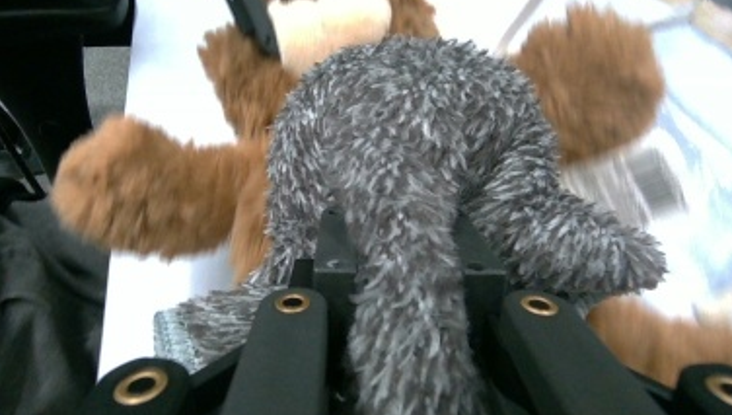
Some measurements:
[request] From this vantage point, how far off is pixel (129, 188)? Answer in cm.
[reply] 14.7cm or so.
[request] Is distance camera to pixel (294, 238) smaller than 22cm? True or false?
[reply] true
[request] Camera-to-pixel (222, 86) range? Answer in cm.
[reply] It's about 21.2cm away.
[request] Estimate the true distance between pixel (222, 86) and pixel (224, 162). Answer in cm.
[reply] Best guess: 5.4cm.
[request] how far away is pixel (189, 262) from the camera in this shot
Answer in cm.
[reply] Approximately 23.9cm.
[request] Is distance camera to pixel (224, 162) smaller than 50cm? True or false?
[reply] true
